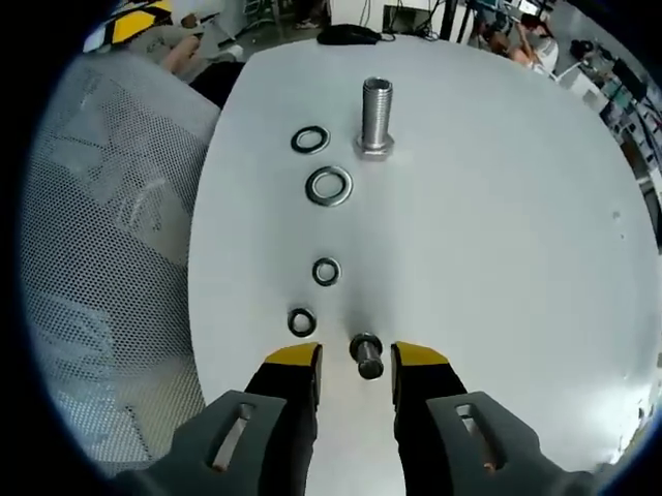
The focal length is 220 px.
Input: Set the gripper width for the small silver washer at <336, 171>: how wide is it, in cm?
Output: 3.6
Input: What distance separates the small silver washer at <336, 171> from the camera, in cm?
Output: 16.7
